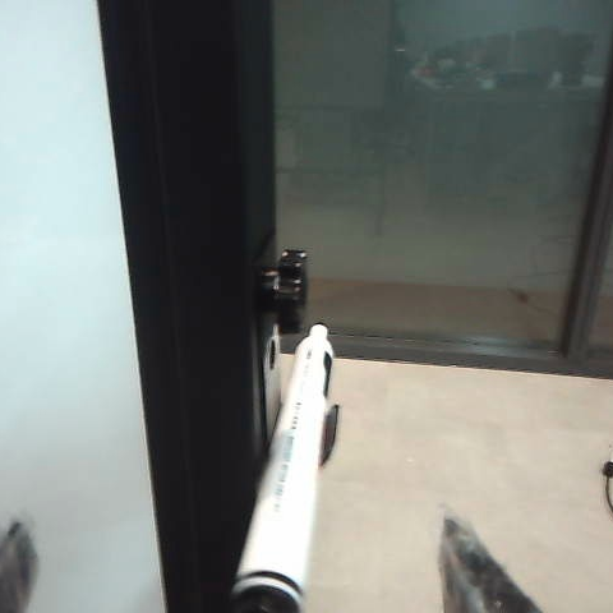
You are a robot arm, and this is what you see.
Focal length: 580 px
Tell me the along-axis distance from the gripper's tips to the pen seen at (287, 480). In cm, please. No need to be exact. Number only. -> 4
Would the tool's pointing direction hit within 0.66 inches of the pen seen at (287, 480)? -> No
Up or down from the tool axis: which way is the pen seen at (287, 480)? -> down
